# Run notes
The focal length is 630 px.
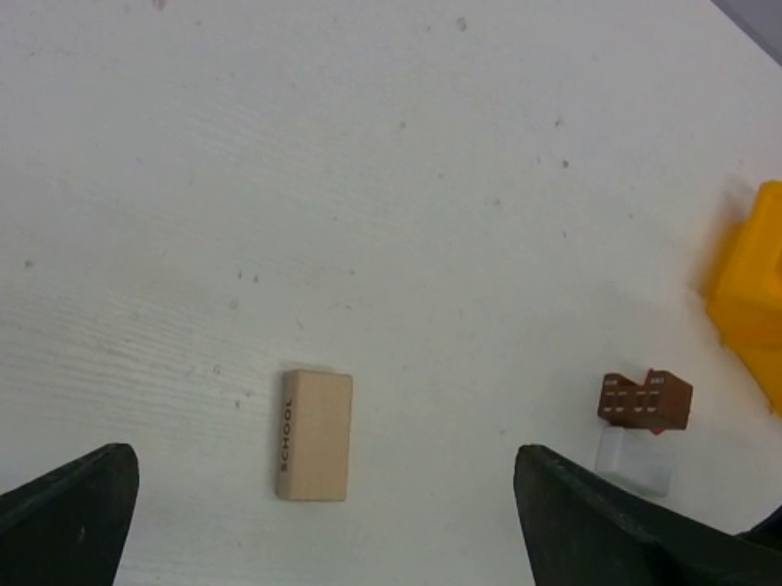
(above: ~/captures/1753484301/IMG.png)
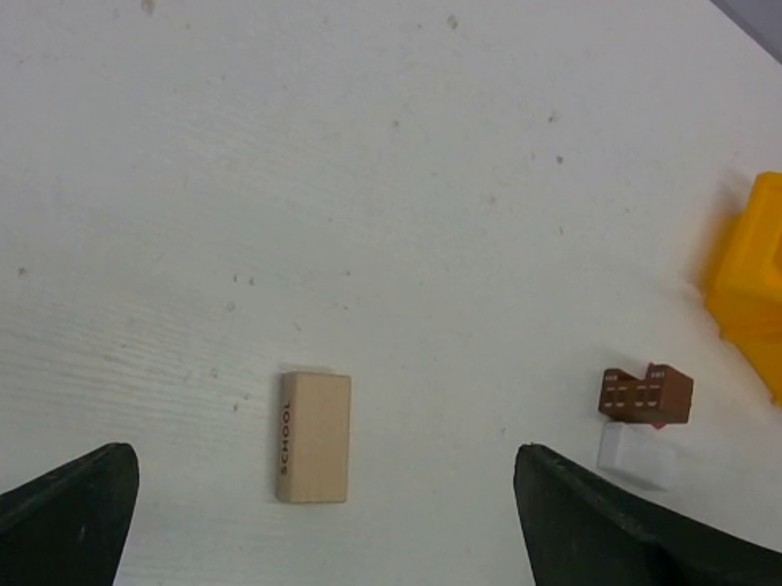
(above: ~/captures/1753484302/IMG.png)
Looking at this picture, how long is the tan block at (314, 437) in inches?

Probably 2 inches.

